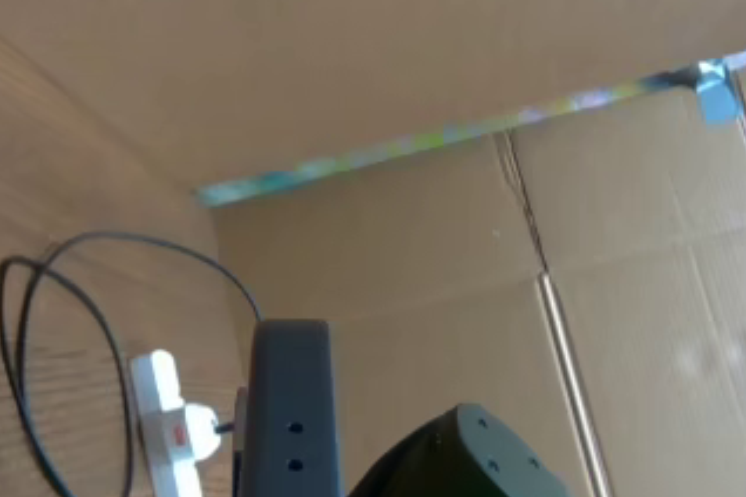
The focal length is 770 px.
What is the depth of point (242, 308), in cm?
112.6
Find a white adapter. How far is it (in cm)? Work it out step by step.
Pixel: (181, 441)
Edges: (147, 466), (212, 454)
Apparent span = sqrt((212 - 147)^2 + (466 - 454)^2) = 66 px
Physical span ≈ 6.0 cm
Depth = focal length * physical span / apparent span = 770 * 6.0 / 66 = 70.0 cm
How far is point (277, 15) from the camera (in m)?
0.673
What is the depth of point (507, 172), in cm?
106.6
